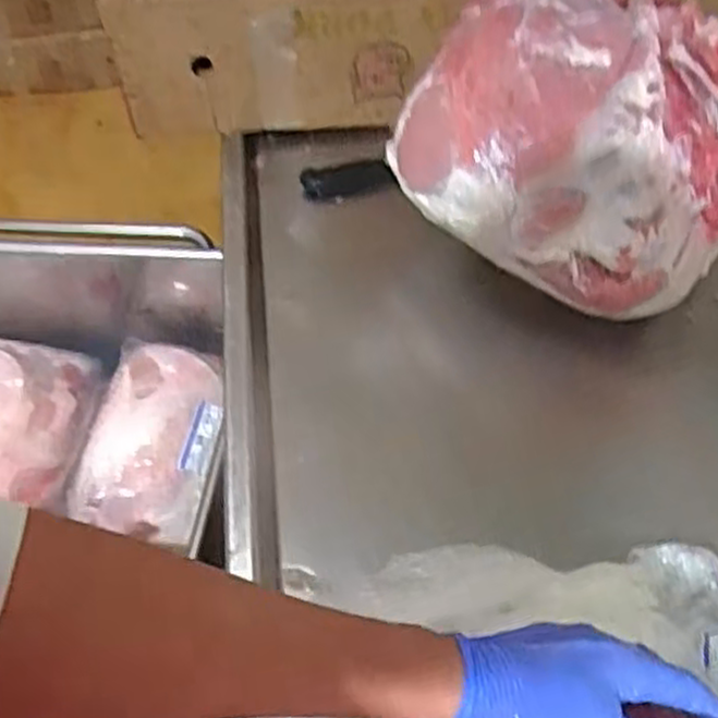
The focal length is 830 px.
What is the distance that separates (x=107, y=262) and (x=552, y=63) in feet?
2.282

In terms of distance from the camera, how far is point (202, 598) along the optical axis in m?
0.367

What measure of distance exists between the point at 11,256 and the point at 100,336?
197mm

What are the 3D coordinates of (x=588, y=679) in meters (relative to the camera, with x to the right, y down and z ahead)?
(0.111, 0.156, 0.390)

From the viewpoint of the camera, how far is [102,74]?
242.7 centimetres

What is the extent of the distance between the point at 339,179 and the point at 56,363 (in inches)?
21.39

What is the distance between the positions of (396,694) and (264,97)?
0.761 m

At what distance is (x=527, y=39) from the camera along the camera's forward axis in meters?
0.727

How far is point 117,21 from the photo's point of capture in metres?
0.878

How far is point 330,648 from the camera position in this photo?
0.371 meters

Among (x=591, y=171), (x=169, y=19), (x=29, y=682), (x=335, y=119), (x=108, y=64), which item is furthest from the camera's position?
(x=108, y=64)

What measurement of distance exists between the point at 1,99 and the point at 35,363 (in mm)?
1591

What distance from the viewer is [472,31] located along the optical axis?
2.509 feet

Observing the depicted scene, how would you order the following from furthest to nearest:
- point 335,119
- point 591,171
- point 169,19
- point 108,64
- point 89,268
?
point 108,64 > point 89,268 > point 335,119 > point 169,19 > point 591,171

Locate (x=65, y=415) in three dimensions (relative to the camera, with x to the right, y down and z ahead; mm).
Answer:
(-408, 81, 1148)

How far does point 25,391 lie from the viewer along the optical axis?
1165 mm

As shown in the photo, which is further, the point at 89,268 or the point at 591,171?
the point at 89,268

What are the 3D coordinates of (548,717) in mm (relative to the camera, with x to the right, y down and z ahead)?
(89, 169, 375)

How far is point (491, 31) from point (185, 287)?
621mm

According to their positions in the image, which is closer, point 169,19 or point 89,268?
point 169,19

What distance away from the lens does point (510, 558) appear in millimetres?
600

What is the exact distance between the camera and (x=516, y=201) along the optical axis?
0.738 metres

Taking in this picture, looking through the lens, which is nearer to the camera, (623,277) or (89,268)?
(623,277)
